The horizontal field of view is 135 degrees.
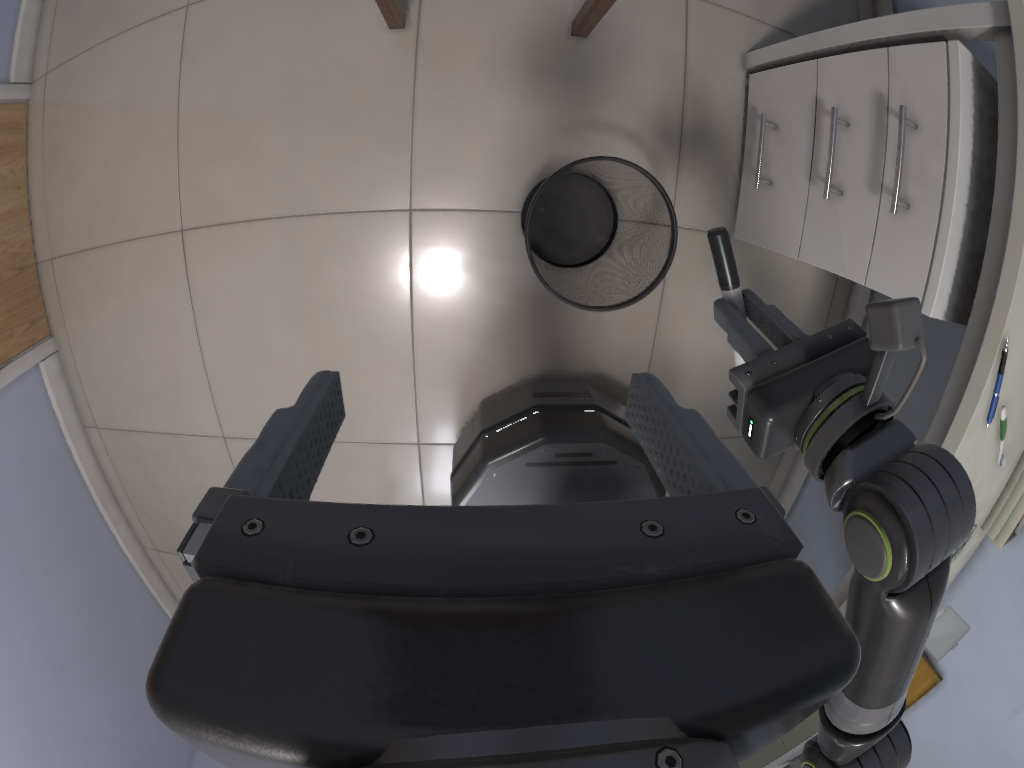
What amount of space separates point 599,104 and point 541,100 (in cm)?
12.8

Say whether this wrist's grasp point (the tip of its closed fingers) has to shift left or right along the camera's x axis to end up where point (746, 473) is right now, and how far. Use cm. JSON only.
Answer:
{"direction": "right", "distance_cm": 7.4}

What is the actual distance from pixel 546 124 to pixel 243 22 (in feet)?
2.52

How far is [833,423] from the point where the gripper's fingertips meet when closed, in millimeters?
190

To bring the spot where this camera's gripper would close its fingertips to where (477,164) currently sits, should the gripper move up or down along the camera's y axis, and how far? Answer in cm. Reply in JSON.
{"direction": "up", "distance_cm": 47.2}

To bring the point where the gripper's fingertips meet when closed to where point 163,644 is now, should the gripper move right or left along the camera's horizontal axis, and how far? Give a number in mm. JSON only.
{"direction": "left", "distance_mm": 41}

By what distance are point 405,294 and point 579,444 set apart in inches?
20.10

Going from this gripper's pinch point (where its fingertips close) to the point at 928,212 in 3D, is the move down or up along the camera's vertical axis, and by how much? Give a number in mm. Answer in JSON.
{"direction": "up", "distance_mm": 246}

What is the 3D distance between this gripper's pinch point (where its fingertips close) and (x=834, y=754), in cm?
39.9

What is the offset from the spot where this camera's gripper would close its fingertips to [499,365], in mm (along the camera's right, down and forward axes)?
(-21, -49, 898)

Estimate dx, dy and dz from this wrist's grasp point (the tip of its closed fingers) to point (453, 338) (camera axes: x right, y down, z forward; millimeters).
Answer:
(-129, -112, 856)

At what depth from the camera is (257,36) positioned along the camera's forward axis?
2.089 feet

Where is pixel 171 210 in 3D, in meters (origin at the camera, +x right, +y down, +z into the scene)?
(-0.847, -0.432, 0.787)

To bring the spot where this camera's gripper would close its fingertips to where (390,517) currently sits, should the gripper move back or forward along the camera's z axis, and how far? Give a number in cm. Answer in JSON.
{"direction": "back", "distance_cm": 9.2}

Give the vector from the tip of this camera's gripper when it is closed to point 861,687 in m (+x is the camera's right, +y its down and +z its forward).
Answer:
(0.242, 0.198, 0.007)

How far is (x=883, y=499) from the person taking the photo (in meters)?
0.15

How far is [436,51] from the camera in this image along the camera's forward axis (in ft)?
2.36

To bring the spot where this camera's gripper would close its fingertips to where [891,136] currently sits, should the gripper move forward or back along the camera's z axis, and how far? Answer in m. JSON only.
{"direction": "forward", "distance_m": 0.245}

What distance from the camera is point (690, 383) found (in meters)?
1.14

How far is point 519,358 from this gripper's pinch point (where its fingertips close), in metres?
0.90
